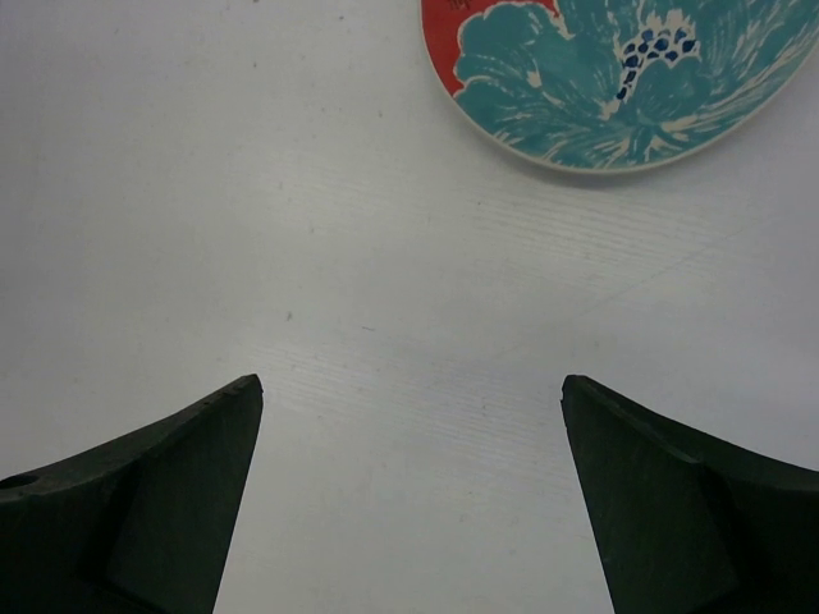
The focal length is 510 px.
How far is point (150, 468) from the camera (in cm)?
8.7
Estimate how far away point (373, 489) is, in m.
0.359
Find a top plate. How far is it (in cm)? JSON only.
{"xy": [586, 86], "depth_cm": 28.1}
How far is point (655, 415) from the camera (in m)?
0.106
